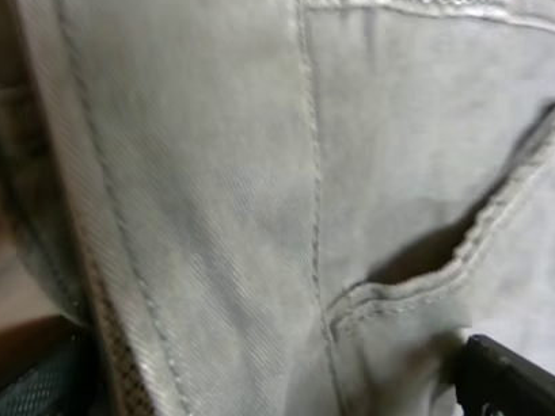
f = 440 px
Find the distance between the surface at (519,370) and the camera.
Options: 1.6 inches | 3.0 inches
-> 3.0 inches
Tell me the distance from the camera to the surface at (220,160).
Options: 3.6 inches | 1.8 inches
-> 3.6 inches
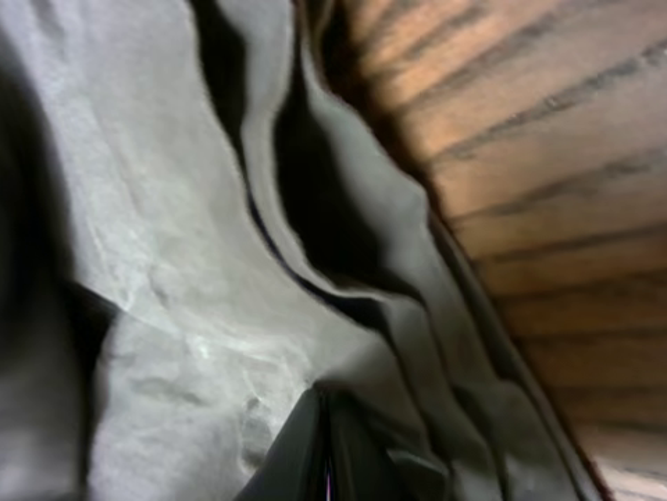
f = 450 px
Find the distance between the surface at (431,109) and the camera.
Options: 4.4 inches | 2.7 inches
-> 2.7 inches
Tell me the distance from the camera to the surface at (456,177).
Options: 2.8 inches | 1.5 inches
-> 2.8 inches
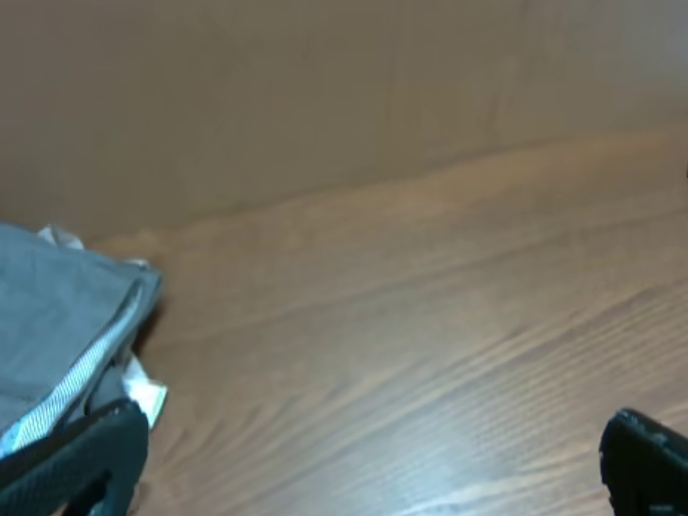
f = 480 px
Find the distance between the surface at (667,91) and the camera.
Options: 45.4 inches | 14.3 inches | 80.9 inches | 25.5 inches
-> 25.5 inches
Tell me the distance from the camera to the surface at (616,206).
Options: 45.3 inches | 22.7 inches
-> 22.7 inches
